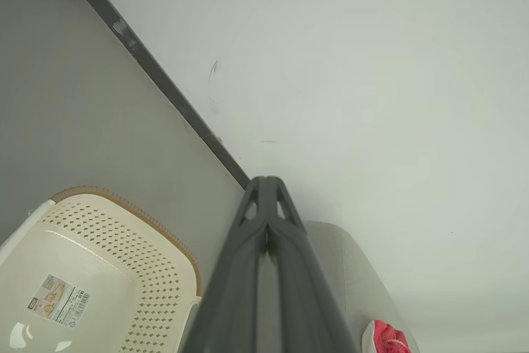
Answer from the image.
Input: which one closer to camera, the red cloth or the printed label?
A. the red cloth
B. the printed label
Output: B
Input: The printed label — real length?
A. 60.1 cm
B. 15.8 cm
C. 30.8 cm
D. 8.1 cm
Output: D
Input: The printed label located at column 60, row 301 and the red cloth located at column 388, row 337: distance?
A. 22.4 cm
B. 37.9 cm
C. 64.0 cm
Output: C
